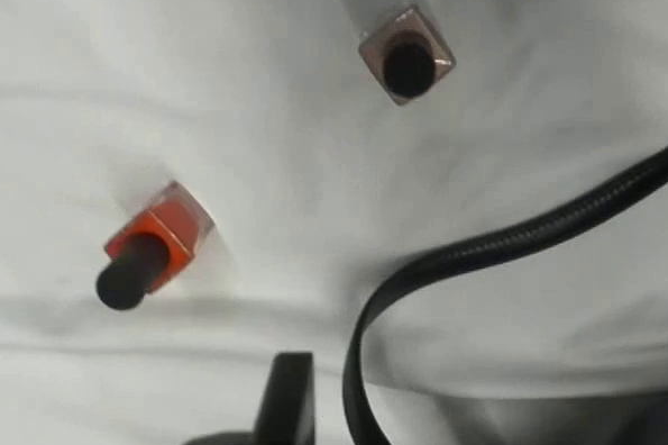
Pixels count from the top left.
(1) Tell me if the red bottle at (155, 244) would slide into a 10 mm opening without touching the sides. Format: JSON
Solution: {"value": false}
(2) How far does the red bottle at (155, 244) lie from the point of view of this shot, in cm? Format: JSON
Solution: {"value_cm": 31.5}
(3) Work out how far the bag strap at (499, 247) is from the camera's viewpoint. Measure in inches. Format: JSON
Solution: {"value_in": 14.1}
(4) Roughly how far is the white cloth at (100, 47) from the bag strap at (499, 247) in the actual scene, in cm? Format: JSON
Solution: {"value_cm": 18.5}
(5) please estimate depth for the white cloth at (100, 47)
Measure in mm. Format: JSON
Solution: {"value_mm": 332}
